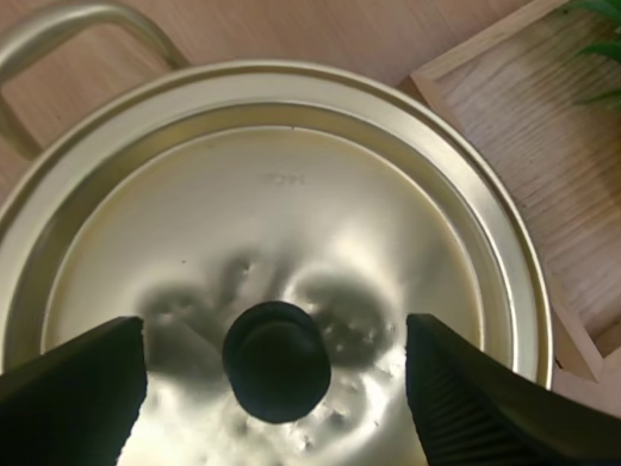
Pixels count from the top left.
What's the actual width across the black knob, in millimetres? No need to be exact.
Answer:
approx. 24 mm
Estimate the camera's range to the black knob. Answer in millimetres. No need to be exact.
Answer:
approx. 109 mm
